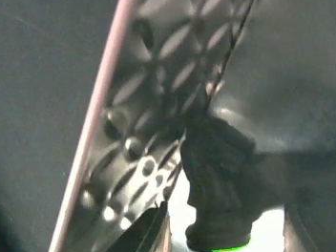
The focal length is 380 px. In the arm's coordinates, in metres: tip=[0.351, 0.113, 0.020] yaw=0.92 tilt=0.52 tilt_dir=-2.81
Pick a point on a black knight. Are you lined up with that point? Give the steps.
Black knight: at (219, 185)
Spot straight below the gripper: (229, 223)
Offset right in the image ≈ -0.004 m
Offset up in the image ≈ 0.009 m
Image right, in the arm's axes = (cos(yaw), sin(yaw)) = (cos(0.92), sin(0.92)) = (0.606, 0.796)
Image up, in the arm's axes = (-sin(yaw), cos(yaw)) = (-0.796, 0.606)
Move = offset right · image right + offset up · image up = -0.004 · (0.606, 0.796) + 0.009 · (-0.796, 0.606) = (-0.010, 0.002) m
Target = tip + move = (0.351, 0.113) + (-0.010, 0.002) = (0.341, 0.115) m
Length of the move = √((-0.010)² + 0.002²) = 0.010 m
Lined up (within 0.02 m)? 0.010 < 0.02, so yes
